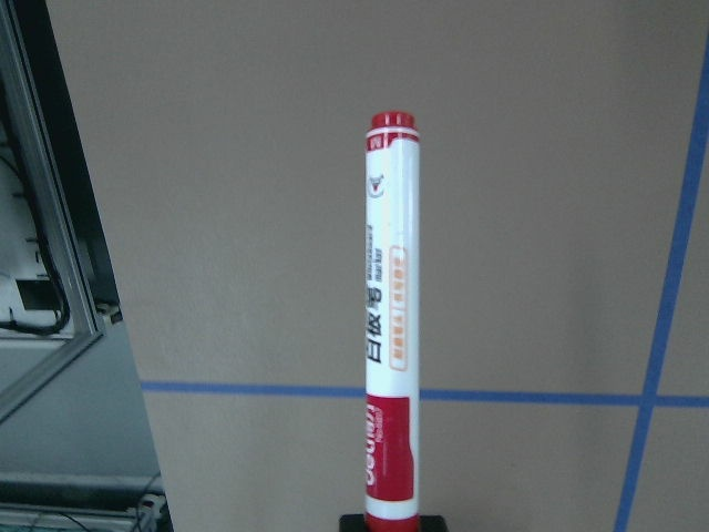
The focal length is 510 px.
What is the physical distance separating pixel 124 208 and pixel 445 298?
23.2 centimetres

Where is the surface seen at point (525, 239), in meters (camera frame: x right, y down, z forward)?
(0.111, -0.018, 0.332)

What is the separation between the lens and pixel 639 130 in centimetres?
30.1

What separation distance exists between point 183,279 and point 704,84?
35.1cm

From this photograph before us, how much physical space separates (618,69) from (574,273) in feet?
0.41

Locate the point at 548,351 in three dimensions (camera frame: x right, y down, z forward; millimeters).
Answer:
(135, 58, 358)

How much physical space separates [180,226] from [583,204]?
0.876ft

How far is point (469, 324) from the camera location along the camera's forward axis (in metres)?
0.36

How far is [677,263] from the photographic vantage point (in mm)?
326

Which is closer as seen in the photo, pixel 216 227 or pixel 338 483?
pixel 216 227

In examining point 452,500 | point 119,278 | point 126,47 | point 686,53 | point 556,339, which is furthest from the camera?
point 452,500

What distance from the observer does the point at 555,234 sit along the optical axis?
0.33 m

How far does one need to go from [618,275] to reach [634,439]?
0.432ft

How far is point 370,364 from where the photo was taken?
0.428 ft

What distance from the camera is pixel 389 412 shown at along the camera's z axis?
12.7 centimetres

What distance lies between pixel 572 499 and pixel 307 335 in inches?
9.60

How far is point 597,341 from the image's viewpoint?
0.35m

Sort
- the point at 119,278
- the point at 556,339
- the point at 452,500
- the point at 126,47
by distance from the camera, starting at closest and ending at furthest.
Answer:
1. the point at 126,47
2. the point at 556,339
3. the point at 119,278
4. the point at 452,500

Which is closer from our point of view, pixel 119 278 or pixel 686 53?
pixel 686 53

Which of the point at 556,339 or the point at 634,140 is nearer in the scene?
the point at 634,140

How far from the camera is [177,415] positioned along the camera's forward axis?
417 millimetres

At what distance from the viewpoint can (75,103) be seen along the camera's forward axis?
337 mm

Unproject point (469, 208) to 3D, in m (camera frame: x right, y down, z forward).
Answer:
(0.074, -0.038, 0.330)
